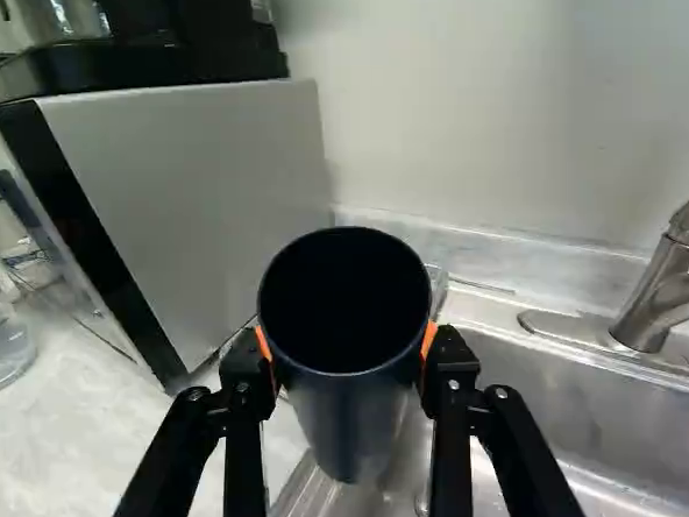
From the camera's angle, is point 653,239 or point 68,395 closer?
point 68,395

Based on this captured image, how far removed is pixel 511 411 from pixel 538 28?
438 millimetres

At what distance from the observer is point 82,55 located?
211 millimetres

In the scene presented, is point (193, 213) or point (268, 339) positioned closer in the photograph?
point (268, 339)

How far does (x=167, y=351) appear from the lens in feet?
0.97

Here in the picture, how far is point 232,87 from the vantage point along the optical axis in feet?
0.97

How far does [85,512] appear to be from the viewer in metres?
0.23

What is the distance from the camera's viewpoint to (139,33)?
10.47 inches

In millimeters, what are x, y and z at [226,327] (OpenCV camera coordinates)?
(-157, 93, 365)

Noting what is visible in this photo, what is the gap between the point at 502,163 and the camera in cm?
41.7

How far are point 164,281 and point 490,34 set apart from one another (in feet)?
1.59

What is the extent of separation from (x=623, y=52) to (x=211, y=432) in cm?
51.9

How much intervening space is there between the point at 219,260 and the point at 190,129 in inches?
5.56

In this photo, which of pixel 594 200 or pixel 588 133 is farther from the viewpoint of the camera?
pixel 594 200

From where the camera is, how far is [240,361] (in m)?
0.12

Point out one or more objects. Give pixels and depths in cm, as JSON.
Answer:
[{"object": "sink", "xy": [568, 406], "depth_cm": 36.5}, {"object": "dark cup", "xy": [349, 411], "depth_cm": 11.0}]

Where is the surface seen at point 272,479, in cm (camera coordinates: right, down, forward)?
(-6.7, 20.7, 25.2)

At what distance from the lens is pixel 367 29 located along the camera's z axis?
1.361 ft
